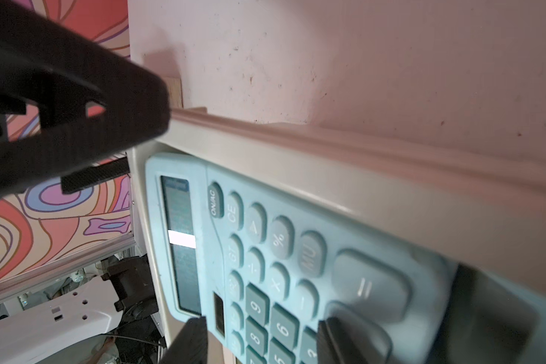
Along the gripper frame's vertical axis, how far is the blue calculator at pixel (x=270, y=246) from where the gripper points?
Answer: Up: 2.2 cm
How far does the arm still need to advance before the fingertips are even with the blue calculator at pixel (x=270, y=246)?
Answer: About 2.1 cm
